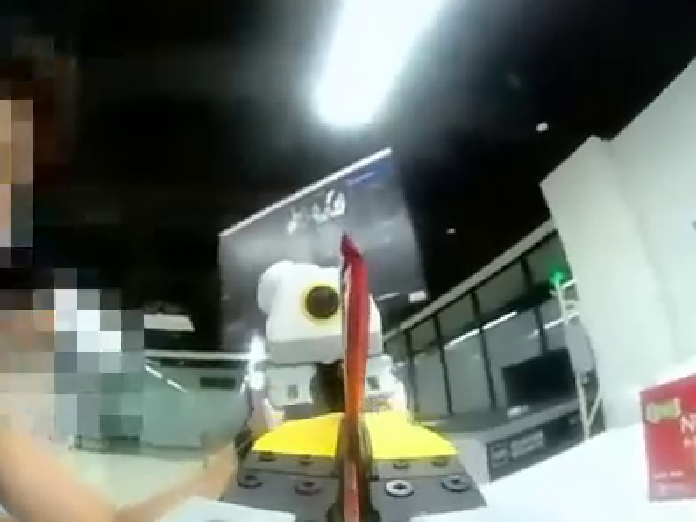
How far does the spot at (283, 46) lie from the point of view of this shot, in m?
Answer: Approx. 1.72 m.
Distance between the spot at (514, 102) and the spot at (302, 139) please
I need it in m.
Answer: Approx. 1.43 m.
Find out if the spot at (328, 296) is farther than 0.2 m from the camera
Write 1 for yes and 0 for no.
Answer: 1
How far is the spot at (632, 251) from where the picture was taken, in m?
Answer: Approx. 2.00 m.
